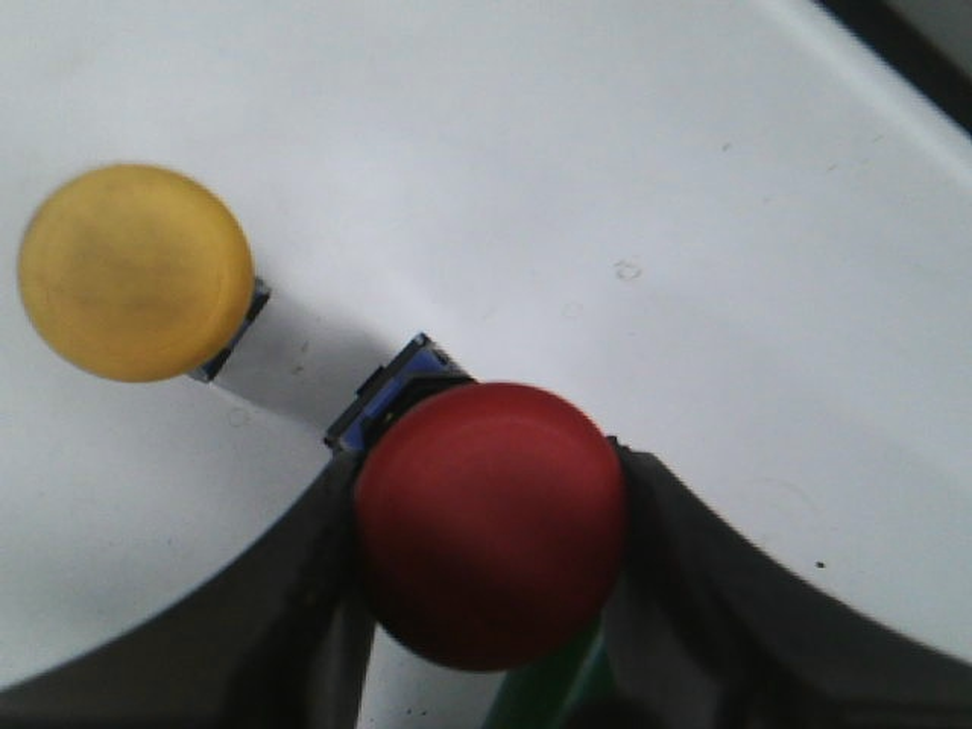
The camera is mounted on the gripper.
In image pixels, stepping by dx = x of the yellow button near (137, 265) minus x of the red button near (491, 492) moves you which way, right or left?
Left

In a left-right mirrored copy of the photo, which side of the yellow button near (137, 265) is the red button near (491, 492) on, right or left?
Left

